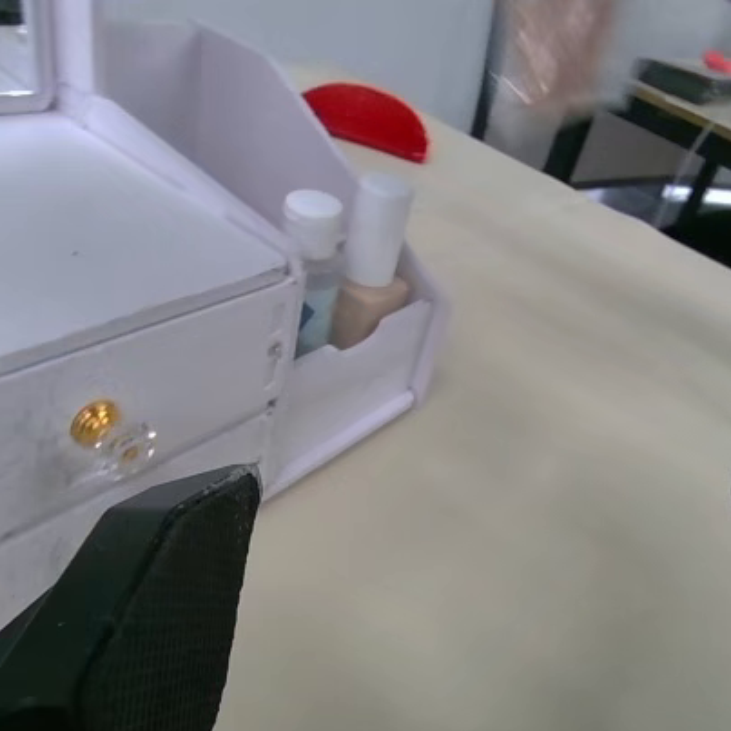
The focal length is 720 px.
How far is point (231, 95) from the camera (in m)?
0.364
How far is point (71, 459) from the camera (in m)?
0.194
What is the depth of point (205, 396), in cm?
22.8
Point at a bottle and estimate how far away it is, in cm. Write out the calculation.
Location: (370, 294)
Edges: (365, 338), (394, 176)
Size in pixels = √((394 − 365)² + (338 − 176)²) = 165 px
True size ≈ 7.1 cm
Depth = focal length × true size ÷ size in pixels = 720 × 7.1 ÷ 165 = 31.0 cm
